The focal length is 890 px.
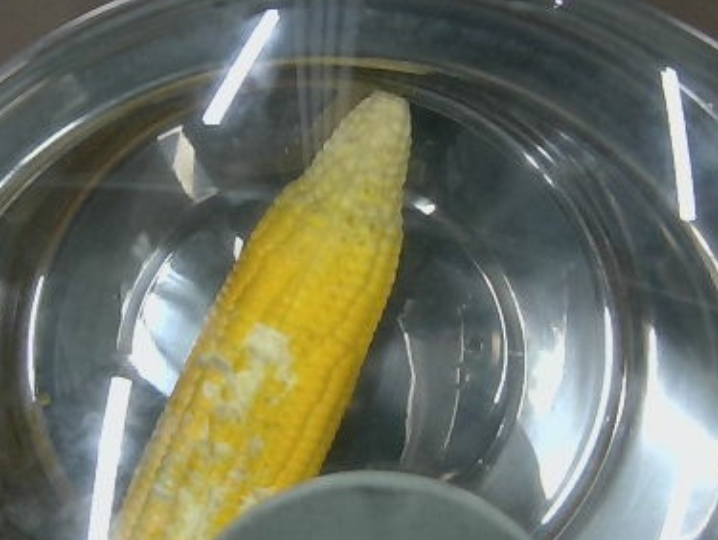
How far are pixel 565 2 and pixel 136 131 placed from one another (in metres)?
0.10

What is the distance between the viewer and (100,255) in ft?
0.85

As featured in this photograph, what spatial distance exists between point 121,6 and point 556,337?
17.2 cm

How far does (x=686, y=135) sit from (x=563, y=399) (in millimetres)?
117

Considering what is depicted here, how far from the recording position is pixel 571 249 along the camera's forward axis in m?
0.26

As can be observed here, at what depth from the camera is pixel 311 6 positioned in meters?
0.18

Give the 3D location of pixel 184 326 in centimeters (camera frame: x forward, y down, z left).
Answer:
(27.8, 1.8, 5.5)

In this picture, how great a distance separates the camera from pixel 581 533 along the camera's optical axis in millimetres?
281

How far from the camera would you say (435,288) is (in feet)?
0.97

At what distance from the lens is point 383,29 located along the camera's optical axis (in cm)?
18.9

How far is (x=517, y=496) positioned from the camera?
0.970 feet

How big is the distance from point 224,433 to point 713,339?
0.13 metres

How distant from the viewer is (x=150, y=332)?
0.28 meters

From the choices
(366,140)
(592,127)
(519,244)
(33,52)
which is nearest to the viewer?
(33,52)

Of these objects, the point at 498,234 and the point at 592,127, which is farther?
the point at 498,234

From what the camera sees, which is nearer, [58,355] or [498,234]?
[58,355]

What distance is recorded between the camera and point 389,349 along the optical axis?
0.30 metres

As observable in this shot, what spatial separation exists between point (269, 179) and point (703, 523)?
0.15m

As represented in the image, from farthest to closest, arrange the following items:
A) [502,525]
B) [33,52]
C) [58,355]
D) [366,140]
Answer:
[58,355], [366,140], [33,52], [502,525]

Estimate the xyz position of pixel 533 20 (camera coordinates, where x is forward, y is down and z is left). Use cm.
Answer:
(18.5, -5.1, -3.5)

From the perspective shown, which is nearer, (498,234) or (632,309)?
(632,309)

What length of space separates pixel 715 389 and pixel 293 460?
0.11 m

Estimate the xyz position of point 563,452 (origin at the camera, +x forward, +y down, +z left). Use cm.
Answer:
(28.8, 5.9, -6.6)
